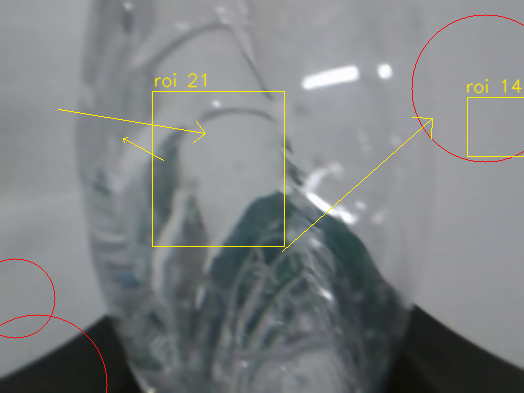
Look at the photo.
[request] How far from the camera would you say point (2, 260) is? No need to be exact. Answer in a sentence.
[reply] I'd estimate 0.16 metres.
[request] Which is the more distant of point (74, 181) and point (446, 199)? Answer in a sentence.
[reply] Point (446, 199) is deeper.
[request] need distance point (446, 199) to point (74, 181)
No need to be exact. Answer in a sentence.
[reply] That's roughly 0.37 metres.
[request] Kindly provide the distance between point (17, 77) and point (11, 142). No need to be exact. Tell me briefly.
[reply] 0.03 metres or so.
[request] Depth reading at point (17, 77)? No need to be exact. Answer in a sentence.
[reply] The camera is 0.18 metres from point (17, 77).
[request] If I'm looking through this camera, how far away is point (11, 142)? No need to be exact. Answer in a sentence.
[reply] It's roughly 0.17 metres from the lens.
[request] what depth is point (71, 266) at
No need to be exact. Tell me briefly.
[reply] 0.19 metres from the camera.
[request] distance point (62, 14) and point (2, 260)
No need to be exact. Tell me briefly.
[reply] approx 0.12 metres
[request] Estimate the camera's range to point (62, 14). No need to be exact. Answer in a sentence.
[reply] That's 0.20 metres.
